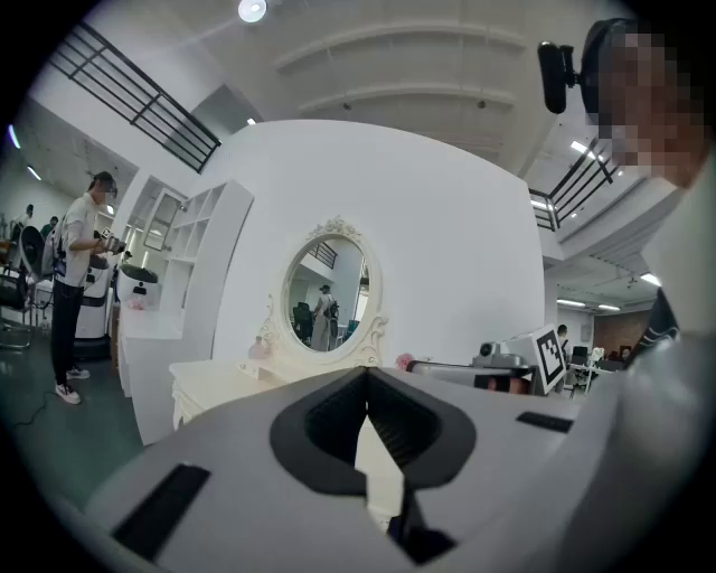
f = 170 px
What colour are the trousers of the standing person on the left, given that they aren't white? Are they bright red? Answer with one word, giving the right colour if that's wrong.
Black
Which is further into the scene, pixel 246,279 or pixel 375,327?
Pixel 246,279 is the farther one.
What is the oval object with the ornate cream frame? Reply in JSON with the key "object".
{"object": "mirror"}
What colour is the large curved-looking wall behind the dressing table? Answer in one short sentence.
The wall is white.
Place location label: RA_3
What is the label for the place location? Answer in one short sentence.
The place location label is RA_3.
